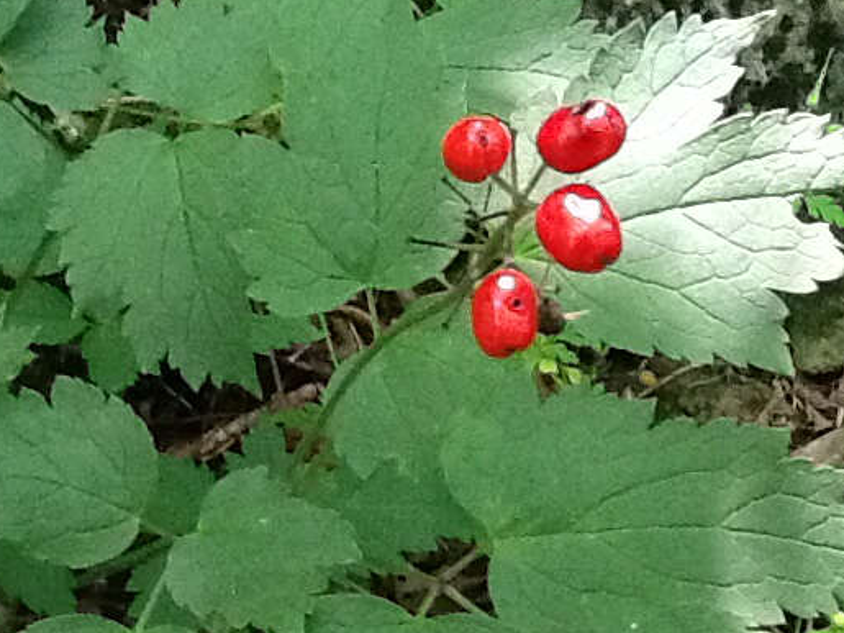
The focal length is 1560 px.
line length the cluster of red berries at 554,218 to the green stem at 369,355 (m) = 0.062
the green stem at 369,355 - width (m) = 0.003
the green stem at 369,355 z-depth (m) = 0.338
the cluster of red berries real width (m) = 0.035
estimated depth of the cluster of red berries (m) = 0.293
